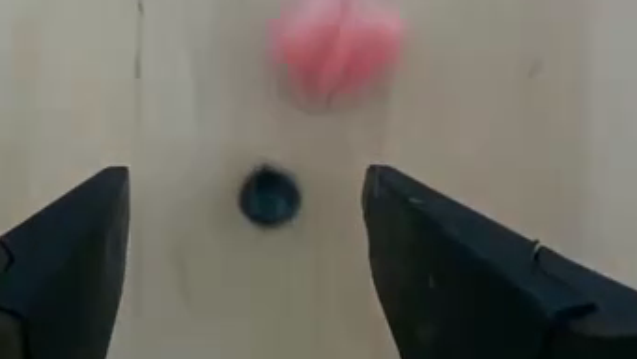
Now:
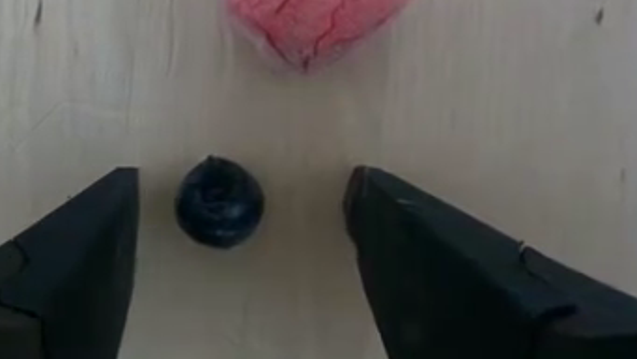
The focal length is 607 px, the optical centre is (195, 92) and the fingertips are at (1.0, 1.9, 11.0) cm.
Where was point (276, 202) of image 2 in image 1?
[310, 196]
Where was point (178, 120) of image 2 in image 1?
[240, 139]
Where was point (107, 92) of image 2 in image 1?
[190, 120]
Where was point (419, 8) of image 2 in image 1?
[407, 62]
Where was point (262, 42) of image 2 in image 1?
[300, 84]
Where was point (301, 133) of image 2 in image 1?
[327, 149]
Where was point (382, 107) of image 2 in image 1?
[383, 130]
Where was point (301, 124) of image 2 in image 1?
[327, 141]
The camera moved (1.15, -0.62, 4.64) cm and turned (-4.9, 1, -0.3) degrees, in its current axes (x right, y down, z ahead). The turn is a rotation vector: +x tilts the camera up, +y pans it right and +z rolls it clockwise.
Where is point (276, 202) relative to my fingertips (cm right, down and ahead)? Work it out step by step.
Match in image 1: (310, 196)
Lens distortion: small
Without the rotation = (310, 196) rotated by (4.9, -1, 0.3) degrees = (297, 144)
Parallax in y = 144 - 202 = -58 px
Pixels from centre = 144 - 92 = 52 px
Depth = (focal length × move down - pixels from centre × move ahead) / parallax = (607 × (-0.62) - 52 × 4.64) / (-58) = (-376.34 - 241.28) / (-58) = -617.62 / (-58) = 10.6 cm
Right of the camera = (x - centre x) × depth / focal length = (276 - 195) × 10.6 / 607 = 1.4 cm
Down from the camera = (y - centre y) × depth / focal length = (202 - 92) × 10.6 / 607 = 1.9 cm
Offset = (right, down, depth) - fingertips = (1.4, 1.9, 10.6) - (1.0, 1.9, 11.0) = (0.4, 0.0, -0.4) cm
Is that point where the fingertips would close? yes
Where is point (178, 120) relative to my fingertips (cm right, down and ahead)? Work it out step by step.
Match in image 1: (240, 139)
Lens distortion: small
Without the rotation = (240, 139) rotated by (4.9, -1, 0.3) degrees = (229, 87)
Parallax in x = 229 - 178 = 51 px
Pixels from centre = 229 - 195 = 34 px
Depth = (focal length × move right - pixels from centre × move ahead) / parallax = (607 × 1.15 - 34 × 4.64) / 51 = (698.05 - 157.76) / 51 = 540.29 / 51 = 10.6 cm
Right of the camera = (x - centre x) × depth / focal length = (178 - 195) × 10.6 / 607 = -0.3 cm
Down from the camera = (y - centre y) × depth / focal length = (120 - 92) × 10.6 / 607 = 0.5 cm
Offset = (right, down, depth) - fingertips = (-0.3, 0.5, 10.6) - (1.0, 1.9, 11.0) = (-1.3, -1.4, -0.4) cm
Is that point where the fingertips would close? maybe
